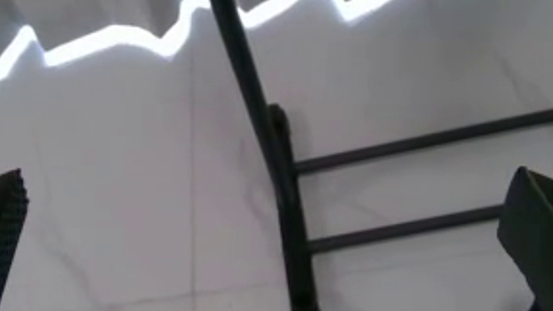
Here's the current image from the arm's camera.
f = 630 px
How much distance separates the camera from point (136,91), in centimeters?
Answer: Estimated at 109 cm.
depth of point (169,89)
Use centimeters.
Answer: Estimated at 108 cm.
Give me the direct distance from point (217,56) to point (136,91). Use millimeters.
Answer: Around 154 mm, point to point.
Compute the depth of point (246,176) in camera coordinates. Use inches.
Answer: Maybe 38 in.
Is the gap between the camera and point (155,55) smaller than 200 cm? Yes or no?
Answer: Yes
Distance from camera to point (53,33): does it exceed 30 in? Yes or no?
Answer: Yes
